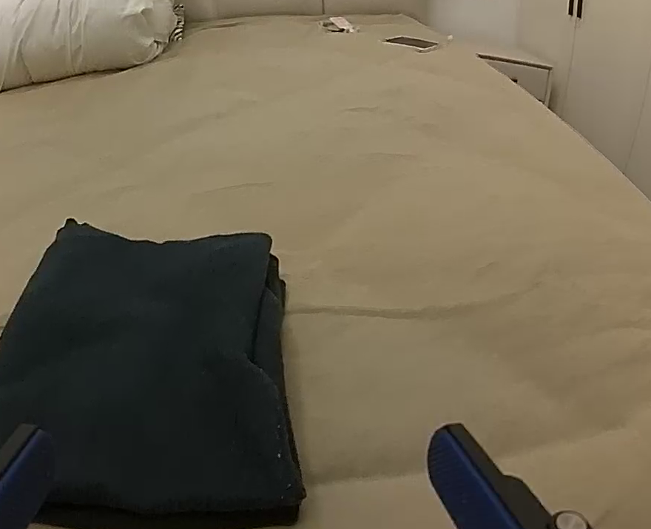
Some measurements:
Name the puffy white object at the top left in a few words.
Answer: A pillow or folded bedding
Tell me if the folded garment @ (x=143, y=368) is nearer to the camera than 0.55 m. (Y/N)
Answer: Y
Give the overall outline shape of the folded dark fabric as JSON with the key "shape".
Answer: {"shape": "roughly rectangular"}
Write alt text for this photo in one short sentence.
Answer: A folded dark cloth lies on a beige-covered bed, with two blue and black gripper tips at the bottom edge.
